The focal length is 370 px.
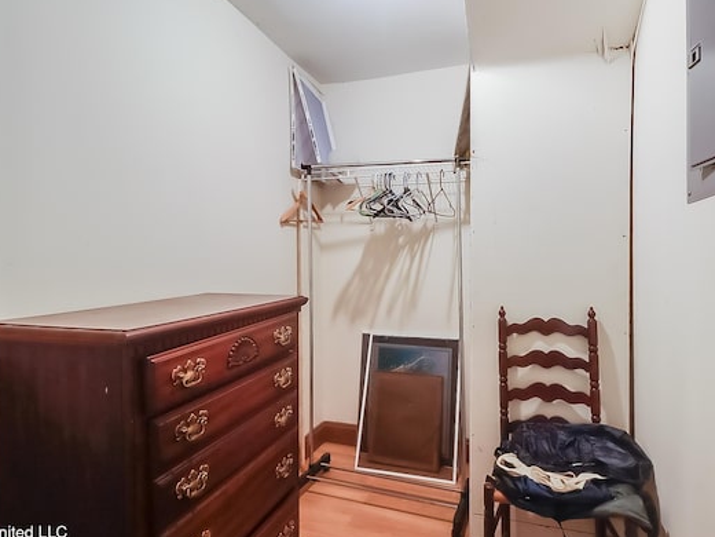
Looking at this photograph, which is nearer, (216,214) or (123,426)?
(123,426)

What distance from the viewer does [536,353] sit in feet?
5.05

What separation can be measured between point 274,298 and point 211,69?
1.07 m

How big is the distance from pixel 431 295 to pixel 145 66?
5.84 feet

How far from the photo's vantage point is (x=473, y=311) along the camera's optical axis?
1.65 m

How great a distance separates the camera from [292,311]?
1.37 meters

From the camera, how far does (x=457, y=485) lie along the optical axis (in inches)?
81.0

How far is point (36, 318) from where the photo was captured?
1.01 m

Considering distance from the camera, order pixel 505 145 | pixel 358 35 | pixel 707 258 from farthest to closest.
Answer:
pixel 358 35 → pixel 505 145 → pixel 707 258

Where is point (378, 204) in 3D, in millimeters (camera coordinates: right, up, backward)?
(138, 389, -2268)

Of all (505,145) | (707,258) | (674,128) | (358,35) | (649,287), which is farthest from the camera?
(358,35)

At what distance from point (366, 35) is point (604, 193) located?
144 cm

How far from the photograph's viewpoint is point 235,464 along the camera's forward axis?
3.58 feet

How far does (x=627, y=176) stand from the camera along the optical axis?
143 centimetres

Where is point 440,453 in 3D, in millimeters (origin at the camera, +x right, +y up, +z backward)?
(501, -1097, -2198)

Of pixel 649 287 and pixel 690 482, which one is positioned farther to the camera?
pixel 649 287

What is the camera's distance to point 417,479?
2117mm

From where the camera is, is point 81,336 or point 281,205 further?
point 281,205

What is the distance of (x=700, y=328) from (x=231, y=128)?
6.16 feet

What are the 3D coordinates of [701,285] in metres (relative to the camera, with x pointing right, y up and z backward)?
(0.83, -0.04, -0.84)

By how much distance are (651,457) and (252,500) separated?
134 centimetres

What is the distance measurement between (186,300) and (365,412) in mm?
1466

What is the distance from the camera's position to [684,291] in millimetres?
938
